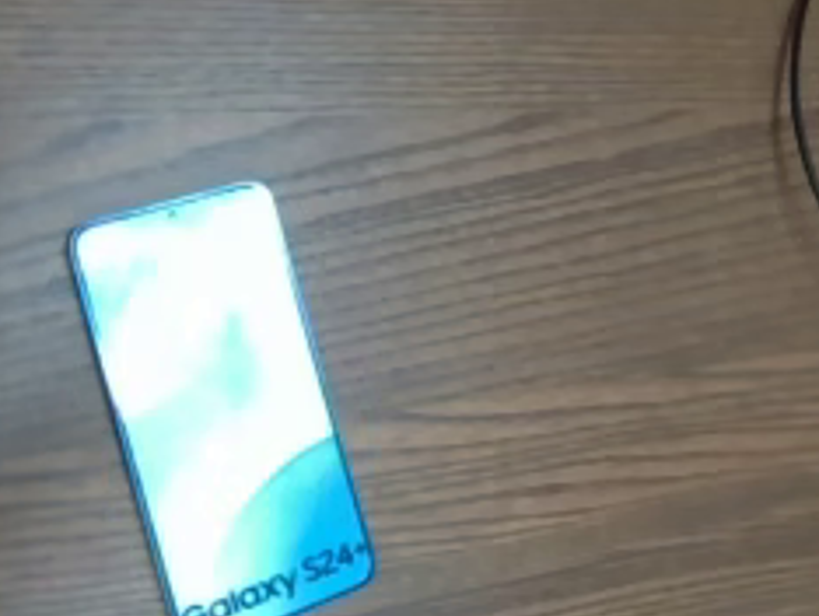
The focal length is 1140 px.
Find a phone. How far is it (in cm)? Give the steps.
Pixel: (194, 306)
Opposite edges: (124, 445), (323, 389)
Size in the image = √((323 − 124)² + (445 − 389)²) = 207 px
Real size ≈ 7.3 cm
Depth = focal length × real size / size in the image = 1140 × 7.3 / 207 = 40.2 cm
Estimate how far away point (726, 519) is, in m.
0.508
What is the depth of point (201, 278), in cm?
42.1
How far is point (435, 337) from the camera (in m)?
0.464
